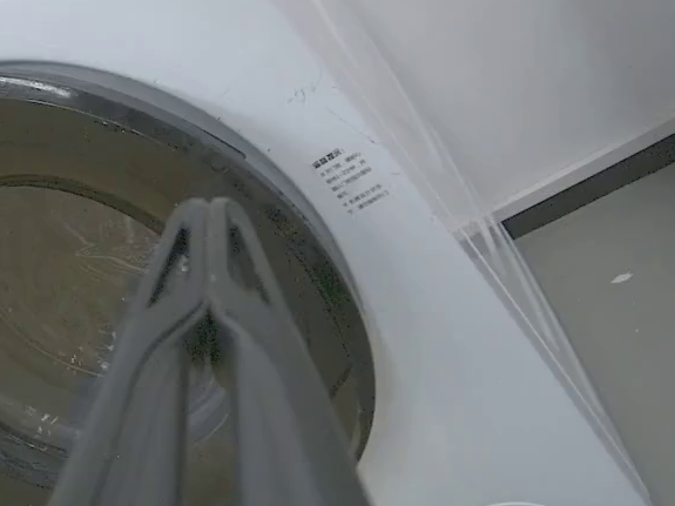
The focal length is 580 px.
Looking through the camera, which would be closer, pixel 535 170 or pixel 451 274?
pixel 451 274

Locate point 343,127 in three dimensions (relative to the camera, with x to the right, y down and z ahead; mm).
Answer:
(3, -79, 367)

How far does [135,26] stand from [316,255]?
183mm

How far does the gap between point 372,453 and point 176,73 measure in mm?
367

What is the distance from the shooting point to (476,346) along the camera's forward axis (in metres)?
0.472

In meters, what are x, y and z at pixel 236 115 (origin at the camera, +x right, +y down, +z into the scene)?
(-0.064, -0.088, 0.361)

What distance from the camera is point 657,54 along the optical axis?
0.862 meters

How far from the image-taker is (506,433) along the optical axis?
1.721 feet

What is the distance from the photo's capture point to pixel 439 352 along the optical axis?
1.555 ft

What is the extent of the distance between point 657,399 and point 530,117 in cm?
40.3

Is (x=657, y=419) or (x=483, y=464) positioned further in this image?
(x=657, y=419)

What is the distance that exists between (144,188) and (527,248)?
0.754 meters

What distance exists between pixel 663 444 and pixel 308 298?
473mm

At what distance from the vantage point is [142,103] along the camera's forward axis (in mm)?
325

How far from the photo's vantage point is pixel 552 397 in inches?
19.78

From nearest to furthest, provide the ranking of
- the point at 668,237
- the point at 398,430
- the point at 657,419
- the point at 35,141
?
the point at 35,141 < the point at 398,430 < the point at 657,419 < the point at 668,237

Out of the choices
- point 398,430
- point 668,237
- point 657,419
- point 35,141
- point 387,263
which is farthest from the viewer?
point 668,237

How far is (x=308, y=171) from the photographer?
1.260 feet

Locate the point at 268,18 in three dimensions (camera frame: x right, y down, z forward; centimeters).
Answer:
(-3.9, -13.8, 32.8)

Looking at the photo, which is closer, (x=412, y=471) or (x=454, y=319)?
(x=454, y=319)

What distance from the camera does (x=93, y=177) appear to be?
1.163 feet

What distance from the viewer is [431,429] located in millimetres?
522

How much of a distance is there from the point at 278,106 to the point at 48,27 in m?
0.158
